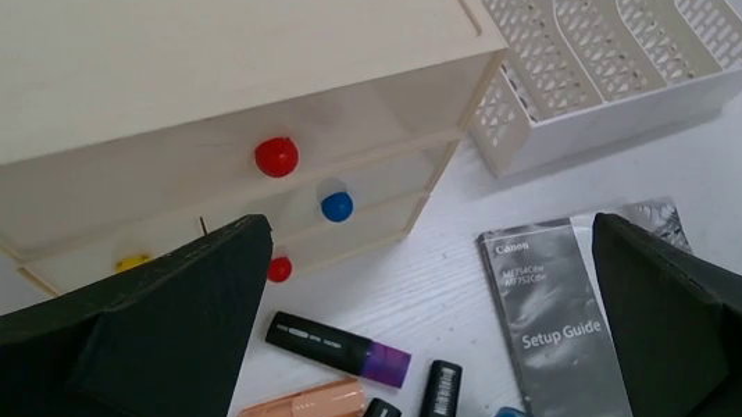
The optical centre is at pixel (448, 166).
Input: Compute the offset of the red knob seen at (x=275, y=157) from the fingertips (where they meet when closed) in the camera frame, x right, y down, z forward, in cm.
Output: -7.1, -2.0, 9.1
